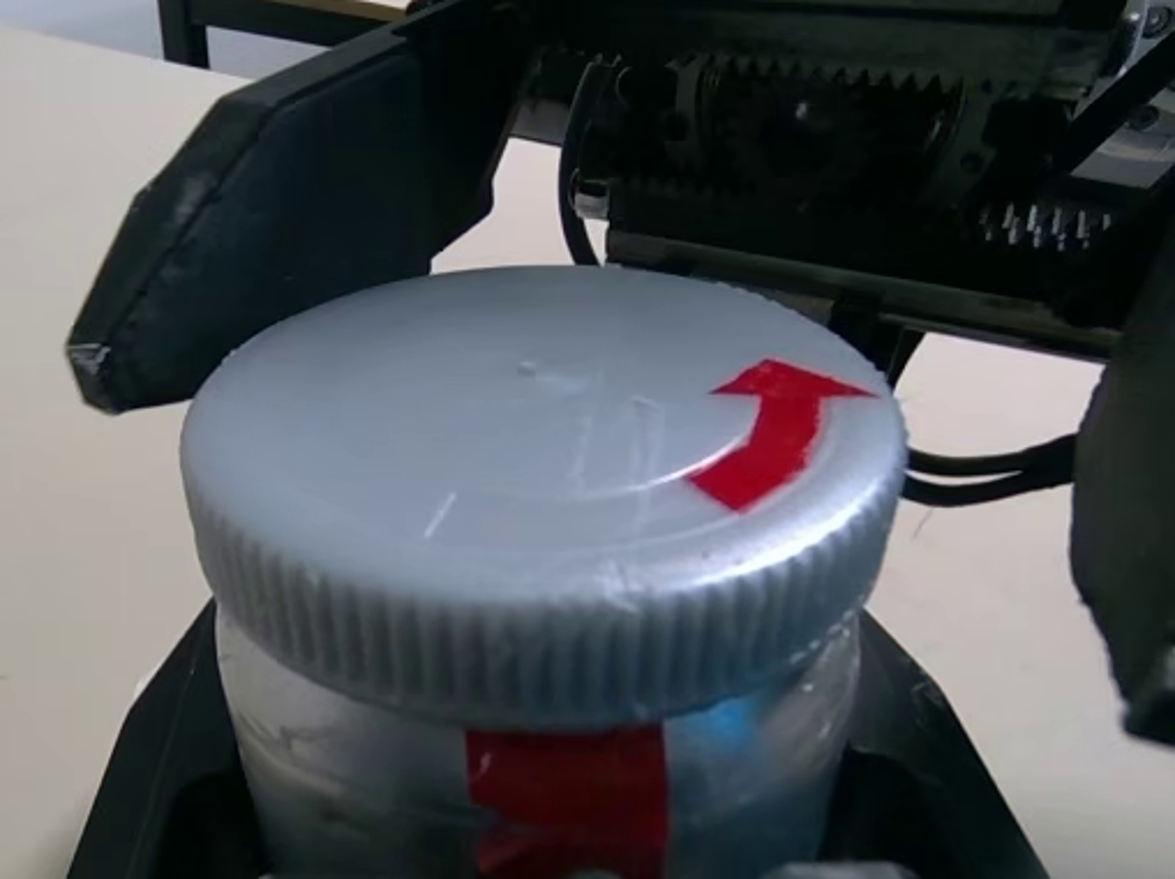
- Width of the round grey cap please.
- Close to 0.054 m.
